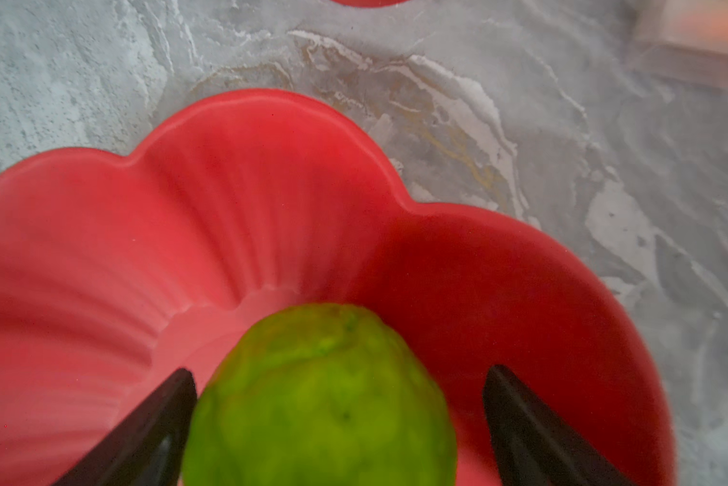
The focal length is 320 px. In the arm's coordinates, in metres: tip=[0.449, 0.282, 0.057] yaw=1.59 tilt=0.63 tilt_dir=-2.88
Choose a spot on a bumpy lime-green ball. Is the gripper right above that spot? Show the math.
Bumpy lime-green ball: pixel (321, 415)
Going straight down, the gripper lands at: (332, 385)
Offset right in the picture ≈ 0.002 m
Offset up in the picture ≈ 0.004 m
Picture right, in the arm's axes = (cos(yaw), sin(yaw)) = (cos(1.59), sin(1.59)) = (-0.019, 1.000)
Picture up, in the arm's axes = (-sin(yaw), cos(yaw)) = (-1.000, -0.019)
Move = offset right × picture right + offset up × picture up = 0.002 × (-0.019, 1.000) + 0.004 × (-1.000, -0.019) = (-0.004, 0.002) m
Goal = tip + move = (0.449, 0.282) + (-0.004, 0.002) = (0.445, 0.284) m
Distance to move = √((-0.004)² + 0.002²) = 0.004 m
Lined up (within 0.02 m)? 0.004 < 0.02, so yes
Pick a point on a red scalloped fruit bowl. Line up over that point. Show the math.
Red scalloped fruit bowl: pixel (113, 265)
Going straight down, the gripper lands at: (332, 385)
Offset right in the picture ≈ -0.087 m
Offset up in the picture ≈ 0.033 m
Picture right, in the arm's axes = (cos(yaw), sin(yaw)) = (cos(1.59), sin(1.59)) = (-0.019, 1.000)
Picture up, in the arm's axes = (-sin(yaw), cos(yaw)) = (-1.000, -0.019)
Move = offset right × picture right + offset up × picture up = -0.087 × (-0.019, 1.000) + 0.033 × (-1.000, -0.019) = (-0.031, -0.088) m
Goal = tip + move = (0.449, 0.282) + (-0.031, -0.088) = (0.418, 0.194) m
Distance to move = √((-0.031)² + (-0.088)²) = 0.093 m
Lined up before the move (within 0.02 m)? 0.093 ≥ 0.02, so no
